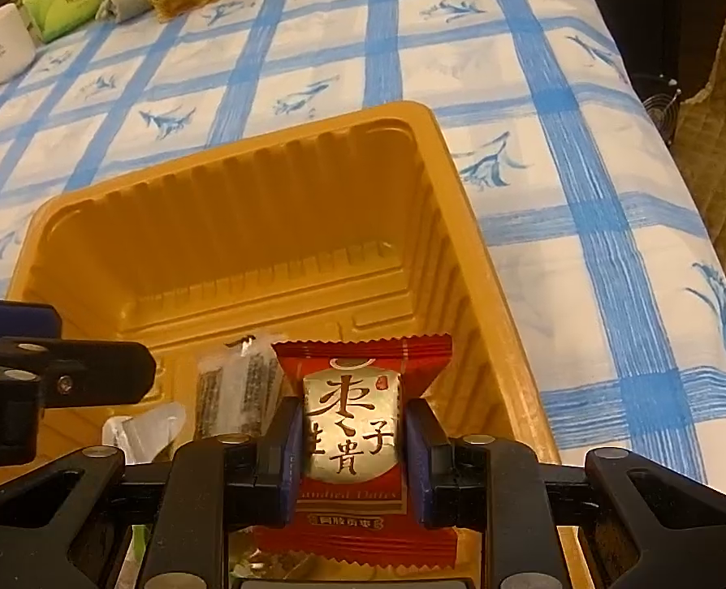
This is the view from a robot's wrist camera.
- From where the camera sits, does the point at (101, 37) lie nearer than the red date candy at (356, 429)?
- No.
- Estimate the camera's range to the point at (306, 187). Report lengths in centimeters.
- 29.9 cm.
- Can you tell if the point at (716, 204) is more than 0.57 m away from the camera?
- Yes.
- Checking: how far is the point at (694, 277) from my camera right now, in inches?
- 10.3 in.
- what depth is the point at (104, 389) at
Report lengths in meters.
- 0.152 m.
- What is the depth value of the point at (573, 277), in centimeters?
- 27.7 cm.
